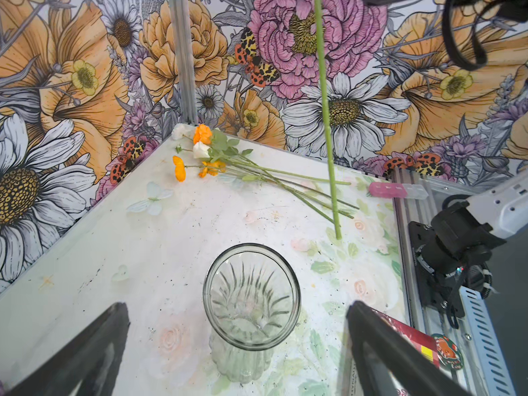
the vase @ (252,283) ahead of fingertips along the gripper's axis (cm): 13.3
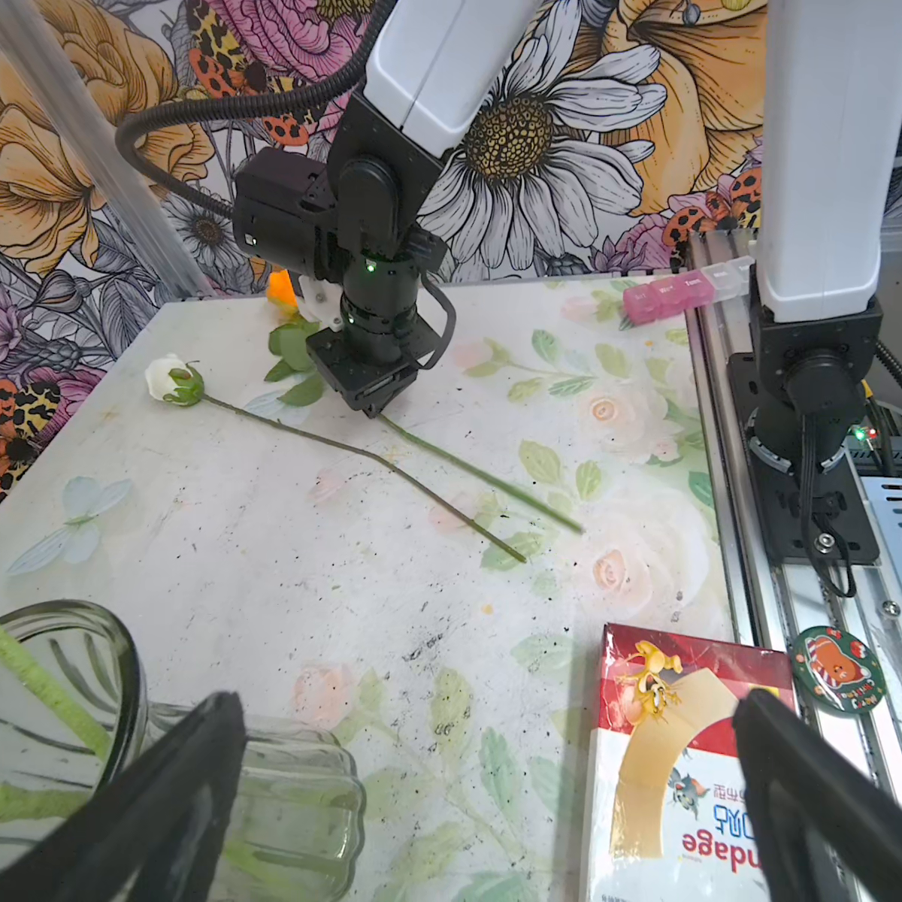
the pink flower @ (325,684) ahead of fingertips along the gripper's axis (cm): 19.0
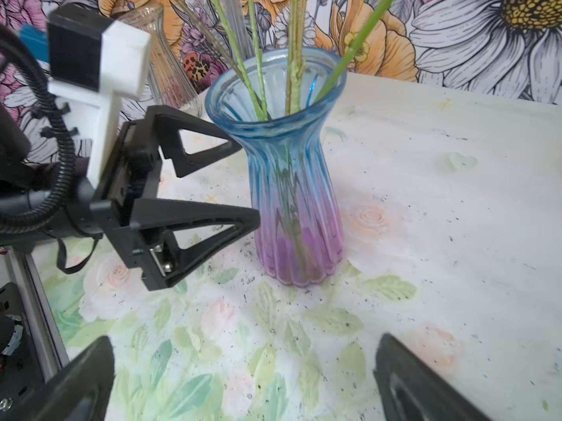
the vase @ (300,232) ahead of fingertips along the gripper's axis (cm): 14.8
